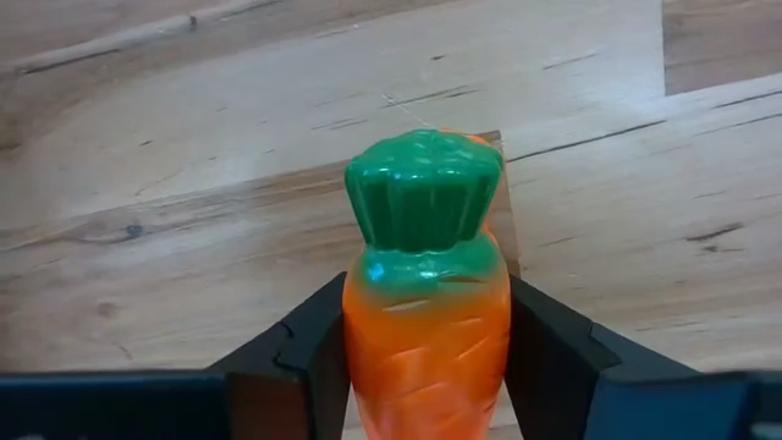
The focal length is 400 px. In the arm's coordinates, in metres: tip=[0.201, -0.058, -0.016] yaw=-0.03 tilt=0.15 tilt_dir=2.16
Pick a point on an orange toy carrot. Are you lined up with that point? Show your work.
Orange toy carrot: pixel (427, 348)
Spot straight below the gripper: (430, 292)
Gap right in the picture ≈ -0.001 m
Gap up in the picture ≈ 0.003 m
Picture right, in the arm's axes = (cos(yaw), sin(yaw)) = (cos(-0.03), sin(-0.03)) = (1.000, -0.030)
Picture up, in the arm's axes = (-sin(yaw), cos(yaw)) = (0.030, 1.000)
Move = gap right × picture right + gap up × picture up = -0.001 × (1.000, -0.030) + 0.003 × (0.030, 1.000) = (-0.001, 0.003) m
New position = tip + move = (0.201, -0.058) + (-0.001, 0.003) = (0.200, -0.055) m
Distance to move = √((-0.001)² + 0.003²) = 0.003 m
Lined up (within 0.02 m)? 0.003 < 0.02, so yes
